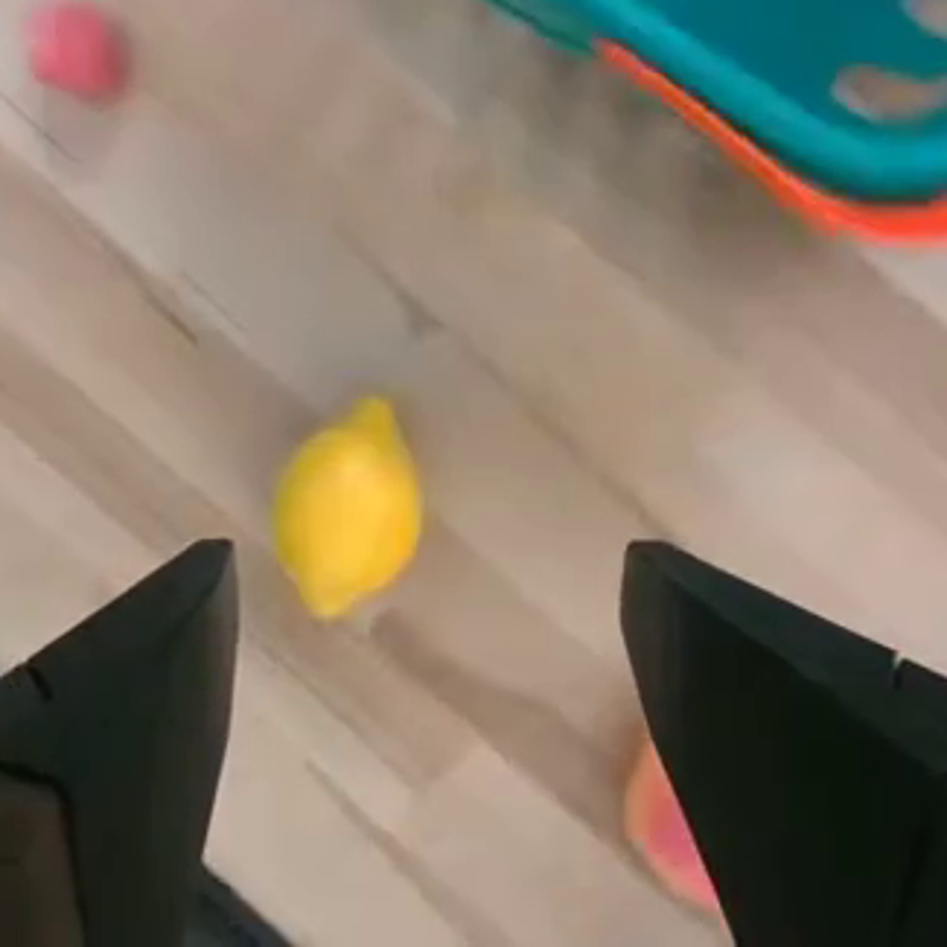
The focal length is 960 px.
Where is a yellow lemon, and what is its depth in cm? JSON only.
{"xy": [348, 505], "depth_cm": 25.7}
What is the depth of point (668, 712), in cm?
9.4
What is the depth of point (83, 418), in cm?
30.8
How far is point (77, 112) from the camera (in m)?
0.299
